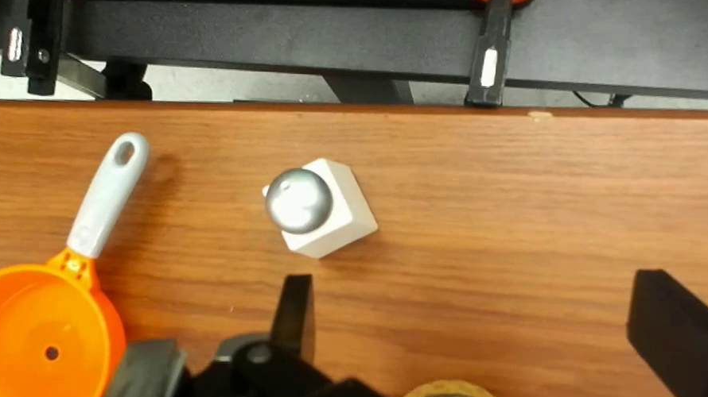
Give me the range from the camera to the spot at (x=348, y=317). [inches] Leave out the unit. 11.2
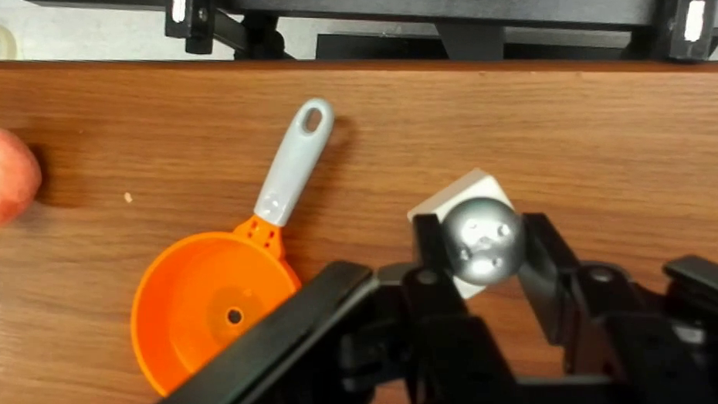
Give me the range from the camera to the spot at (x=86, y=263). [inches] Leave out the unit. 13.3
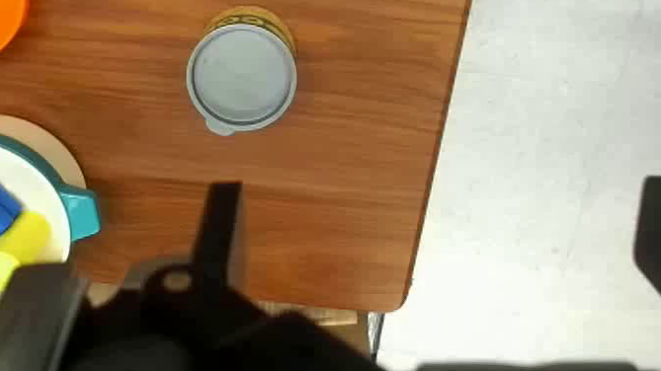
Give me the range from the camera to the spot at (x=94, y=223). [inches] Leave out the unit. 18.1
